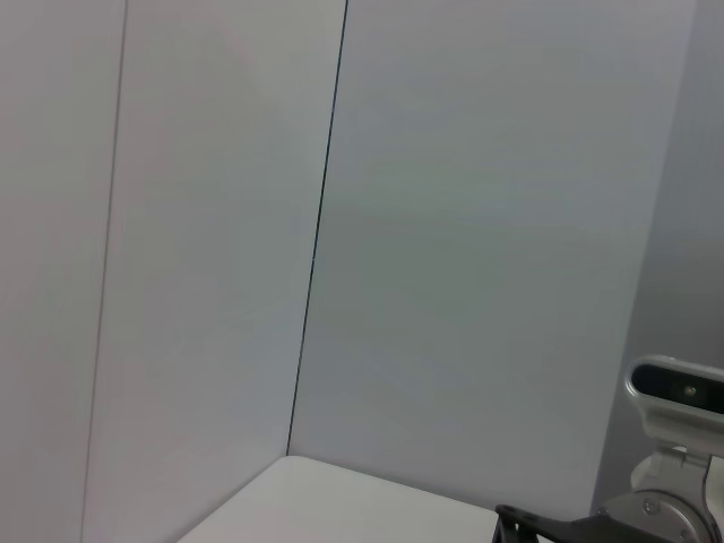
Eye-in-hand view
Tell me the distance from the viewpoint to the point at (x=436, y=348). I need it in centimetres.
85.6 cm, roughly.
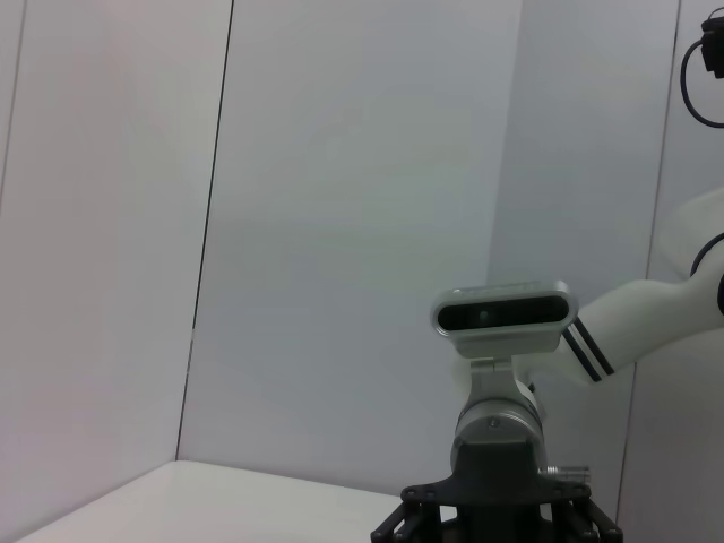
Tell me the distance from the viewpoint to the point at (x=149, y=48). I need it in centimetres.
76.5 cm, roughly.
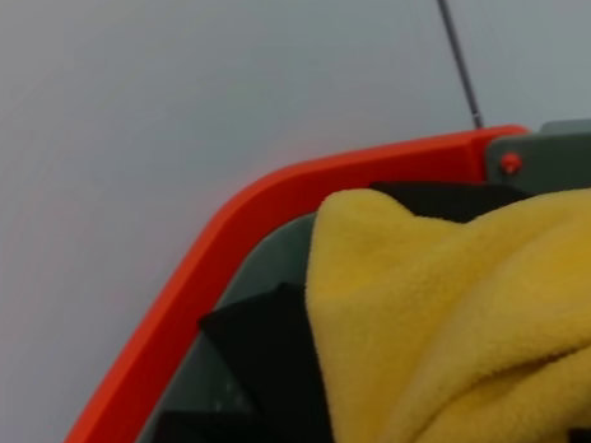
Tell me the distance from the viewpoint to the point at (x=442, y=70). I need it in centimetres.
40.1 cm, roughly.
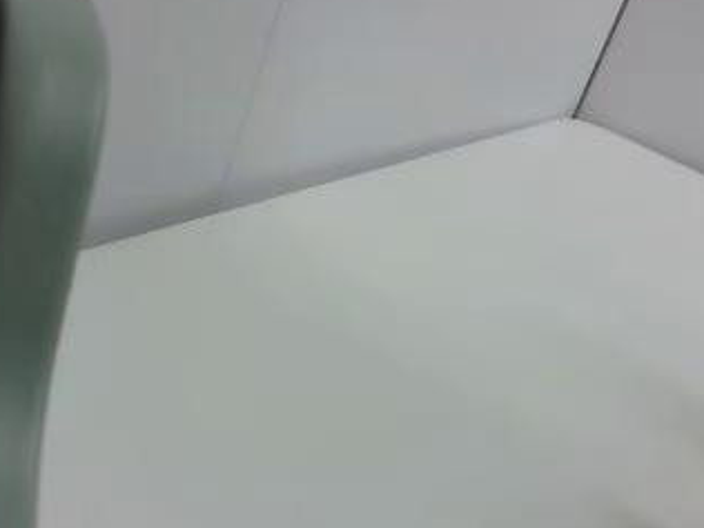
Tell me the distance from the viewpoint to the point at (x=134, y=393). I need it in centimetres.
45.1 cm, roughly.
